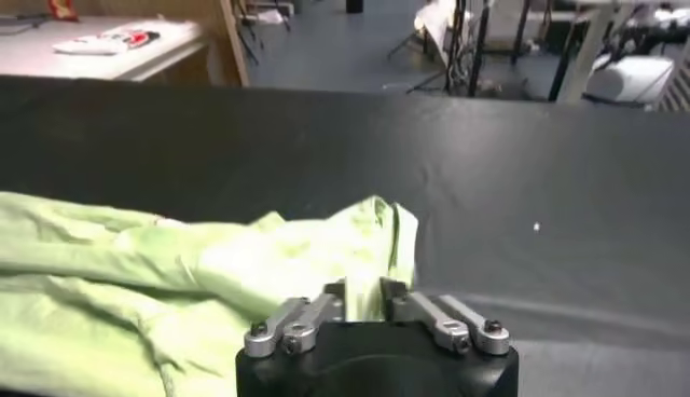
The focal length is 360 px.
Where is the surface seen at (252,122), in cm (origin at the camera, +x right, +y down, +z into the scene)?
(-15.5, -13.0, 57.8)

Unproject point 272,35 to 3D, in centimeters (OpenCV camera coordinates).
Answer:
(-85.3, -187.7, 398.5)

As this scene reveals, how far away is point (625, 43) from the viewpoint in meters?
1.60

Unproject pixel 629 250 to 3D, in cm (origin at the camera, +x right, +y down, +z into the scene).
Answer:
(26.9, 4.6, 33.8)

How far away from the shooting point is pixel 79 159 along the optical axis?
510mm

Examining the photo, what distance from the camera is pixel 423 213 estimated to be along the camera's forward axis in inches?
15.41

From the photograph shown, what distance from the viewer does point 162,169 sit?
47.9cm

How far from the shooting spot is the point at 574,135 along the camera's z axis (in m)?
0.51

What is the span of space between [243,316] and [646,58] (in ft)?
9.37

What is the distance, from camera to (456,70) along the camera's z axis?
2215 millimetres

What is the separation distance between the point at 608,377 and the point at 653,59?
2716 mm

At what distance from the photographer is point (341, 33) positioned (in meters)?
3.92

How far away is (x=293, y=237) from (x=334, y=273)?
55mm

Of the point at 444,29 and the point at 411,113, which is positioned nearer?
the point at 411,113

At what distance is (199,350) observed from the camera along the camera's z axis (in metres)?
0.25

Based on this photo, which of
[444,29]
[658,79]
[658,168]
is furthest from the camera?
[444,29]

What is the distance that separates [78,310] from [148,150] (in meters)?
0.29

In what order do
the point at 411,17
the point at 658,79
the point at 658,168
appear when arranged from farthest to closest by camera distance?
the point at 411,17
the point at 658,79
the point at 658,168

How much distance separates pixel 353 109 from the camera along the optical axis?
60.1 cm

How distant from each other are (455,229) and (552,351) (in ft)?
0.46

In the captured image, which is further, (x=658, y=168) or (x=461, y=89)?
(x=461, y=89)

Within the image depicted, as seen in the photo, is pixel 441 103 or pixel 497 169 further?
pixel 441 103

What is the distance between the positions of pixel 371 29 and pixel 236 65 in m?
3.27
